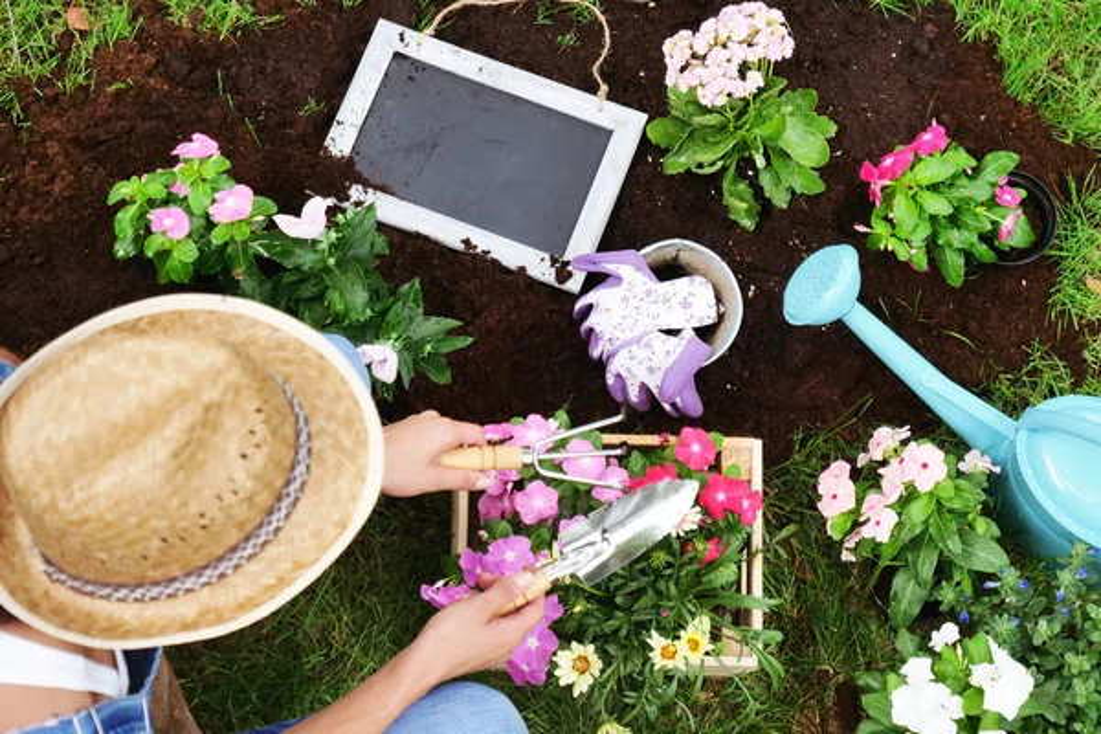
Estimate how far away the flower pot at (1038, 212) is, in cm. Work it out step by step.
Opposite edges: (1024, 171), (1014, 266)
Physical size ≈ 22.4 cm
Size in the image = √((1024 − 1014)² + (266 − 171)²) = 96 px
Focal length ≈ 1040 px
Depth = focal length × physical size ÷ size in the image = 1040 × 22.4 ÷ 96 = 242.7 cm
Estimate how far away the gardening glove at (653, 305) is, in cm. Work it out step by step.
Opposite edges: (573, 311), (718, 311)
Physical size ≈ 31.3 cm
Size in the image = 718 − 573 = 145 px
Depth = focal length × physical size ÷ size in the image = 1040 × 31.3 ÷ 145 = 224.5 cm
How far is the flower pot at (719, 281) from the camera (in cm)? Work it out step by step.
Opposite edges: (660, 240), (726, 352)
Physical size ≈ 29.0 cm
Size in the image = √((726 − 660)² + (352 − 240)²) = 130 px
Depth = focal length × physical size ÷ size in the image = 1040 × 29.0 ÷ 130 = 232.0 cm
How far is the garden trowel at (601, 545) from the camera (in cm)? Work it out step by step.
Opposite edges: (505, 610), (700, 488)
Physical size ≈ 40.0 cm
Size in the image = √((700 − 505)² + (610 − 488)²) = 230 px
Depth = focal length × physical size ÷ size in the image = 1040 × 40.0 ÷ 230 = 180.9 cm
